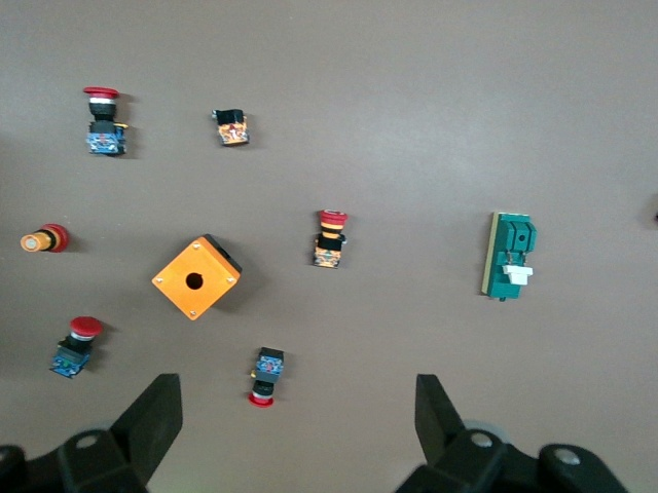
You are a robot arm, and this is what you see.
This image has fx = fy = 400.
<question>Compute the norm of the vector from point x=439, y=139 to point x=98, y=317. Give it in mm.</question>
<answer>532mm.</answer>
<question>Point x=291, y=465 and point x=32, y=73: which of them is farther from the lens?</question>
<answer>Point x=291, y=465.</answer>
<question>what is distance of point x=98, y=317 to the camera
Give it in mm.</question>
<answer>550mm.</answer>
